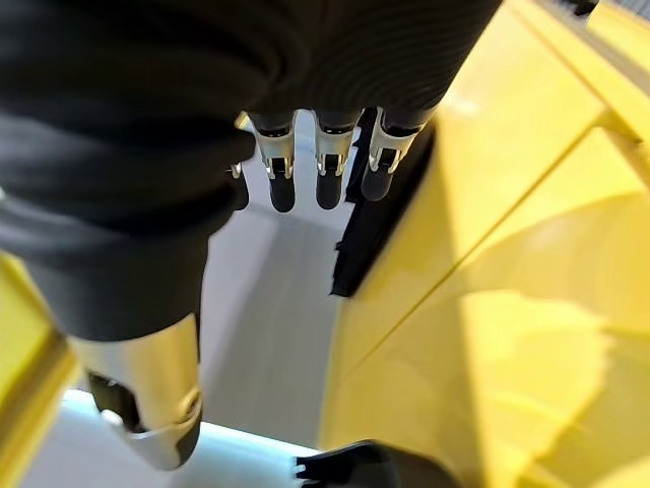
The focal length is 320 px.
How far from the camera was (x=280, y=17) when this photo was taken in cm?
4.7

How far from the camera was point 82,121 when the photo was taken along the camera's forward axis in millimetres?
41

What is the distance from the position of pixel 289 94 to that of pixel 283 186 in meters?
0.108

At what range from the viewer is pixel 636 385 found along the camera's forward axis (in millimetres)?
96

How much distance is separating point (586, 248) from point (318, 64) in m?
0.129

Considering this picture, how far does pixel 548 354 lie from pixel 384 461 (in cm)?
8.2

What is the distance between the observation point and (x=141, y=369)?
0.219ft

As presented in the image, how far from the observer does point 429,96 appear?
8.4 centimetres

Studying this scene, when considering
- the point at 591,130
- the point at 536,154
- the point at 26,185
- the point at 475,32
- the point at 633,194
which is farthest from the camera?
the point at 536,154

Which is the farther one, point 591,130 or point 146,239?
point 591,130

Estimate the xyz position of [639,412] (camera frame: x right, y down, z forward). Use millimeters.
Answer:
(98, 45, 93)

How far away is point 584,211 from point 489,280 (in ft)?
0.200

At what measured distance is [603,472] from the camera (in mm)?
97

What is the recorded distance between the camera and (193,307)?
0.069 m

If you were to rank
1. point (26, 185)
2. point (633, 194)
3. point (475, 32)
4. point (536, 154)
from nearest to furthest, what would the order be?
1. point (26, 185)
2. point (475, 32)
3. point (633, 194)
4. point (536, 154)

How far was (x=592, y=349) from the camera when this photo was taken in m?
0.114

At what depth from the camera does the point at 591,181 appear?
0.135m

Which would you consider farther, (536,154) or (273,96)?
(536,154)

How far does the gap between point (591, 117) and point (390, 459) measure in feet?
0.576

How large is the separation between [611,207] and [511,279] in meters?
0.055

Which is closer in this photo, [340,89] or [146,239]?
[146,239]

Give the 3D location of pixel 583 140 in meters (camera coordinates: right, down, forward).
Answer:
(0.123, -0.053, 0.144)

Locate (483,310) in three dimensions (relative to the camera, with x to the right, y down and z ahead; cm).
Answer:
(9.8, 2.9, 18.0)
